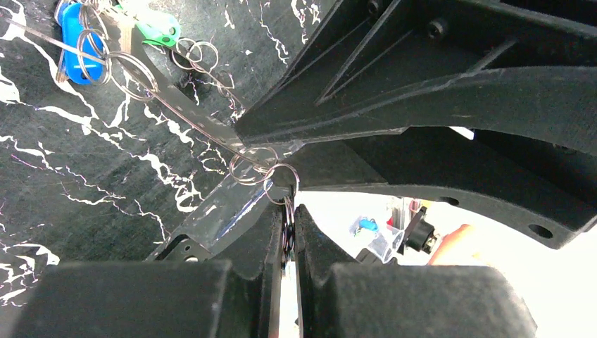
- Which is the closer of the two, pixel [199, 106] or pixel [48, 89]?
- pixel [48, 89]
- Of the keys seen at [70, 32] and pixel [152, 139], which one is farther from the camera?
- pixel [152, 139]
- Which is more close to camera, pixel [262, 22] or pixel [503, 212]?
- pixel [503, 212]
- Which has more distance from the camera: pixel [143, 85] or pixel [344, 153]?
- pixel [143, 85]
